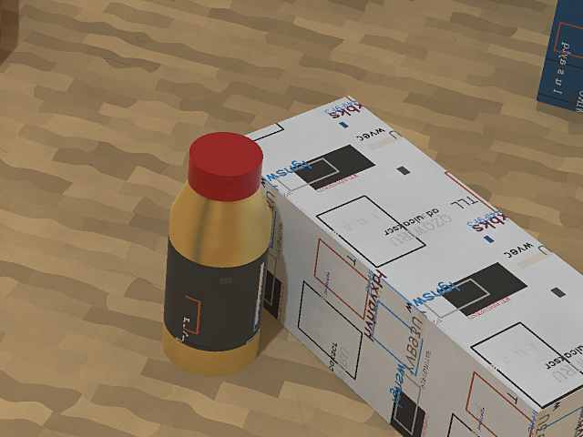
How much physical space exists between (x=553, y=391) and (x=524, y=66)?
342 mm

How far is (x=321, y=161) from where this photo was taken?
0.761 metres

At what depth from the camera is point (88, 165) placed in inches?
33.77

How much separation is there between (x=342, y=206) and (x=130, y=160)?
164mm

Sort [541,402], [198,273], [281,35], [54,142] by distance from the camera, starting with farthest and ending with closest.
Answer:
[281,35]
[54,142]
[198,273]
[541,402]

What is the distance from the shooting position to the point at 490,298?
2.291 ft

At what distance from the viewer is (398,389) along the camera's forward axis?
0.720 metres

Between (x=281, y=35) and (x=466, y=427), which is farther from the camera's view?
(x=281, y=35)

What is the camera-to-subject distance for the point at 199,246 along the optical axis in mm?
704

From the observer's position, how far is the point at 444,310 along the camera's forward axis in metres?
0.690

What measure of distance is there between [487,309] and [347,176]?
3.87 inches

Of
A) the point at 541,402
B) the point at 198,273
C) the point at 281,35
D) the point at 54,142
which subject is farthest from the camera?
the point at 281,35

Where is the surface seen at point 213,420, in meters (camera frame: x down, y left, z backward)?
(0.085, 0.033, -0.727)

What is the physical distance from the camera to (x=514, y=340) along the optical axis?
680 millimetres

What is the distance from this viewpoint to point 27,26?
0.951 metres

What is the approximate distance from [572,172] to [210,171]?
0.267m

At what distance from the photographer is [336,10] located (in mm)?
994

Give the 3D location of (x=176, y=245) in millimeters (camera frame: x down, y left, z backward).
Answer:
(11, 48, -714)

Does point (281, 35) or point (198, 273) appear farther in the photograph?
point (281, 35)

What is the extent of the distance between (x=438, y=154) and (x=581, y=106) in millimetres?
93

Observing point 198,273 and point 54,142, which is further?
point 54,142

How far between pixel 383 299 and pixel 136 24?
1.045 feet

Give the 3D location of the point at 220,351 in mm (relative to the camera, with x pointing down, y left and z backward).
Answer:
(57, 30, -739)
